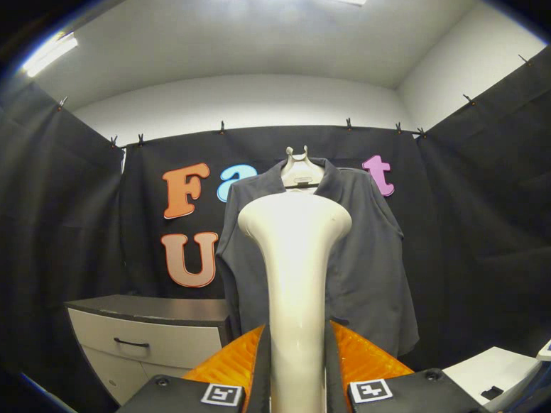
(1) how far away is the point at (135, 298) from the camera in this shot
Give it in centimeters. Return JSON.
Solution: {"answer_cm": 70.3}
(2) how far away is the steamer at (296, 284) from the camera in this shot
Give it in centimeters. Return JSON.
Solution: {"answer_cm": 12.5}
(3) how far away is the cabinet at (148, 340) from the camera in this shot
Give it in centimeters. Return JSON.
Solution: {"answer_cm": 42.7}
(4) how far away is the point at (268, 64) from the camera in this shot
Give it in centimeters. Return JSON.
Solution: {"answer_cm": 208.7}
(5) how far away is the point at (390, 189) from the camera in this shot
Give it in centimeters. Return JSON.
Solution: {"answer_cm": 126.1}
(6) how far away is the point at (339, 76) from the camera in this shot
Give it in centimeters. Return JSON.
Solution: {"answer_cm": 229.2}
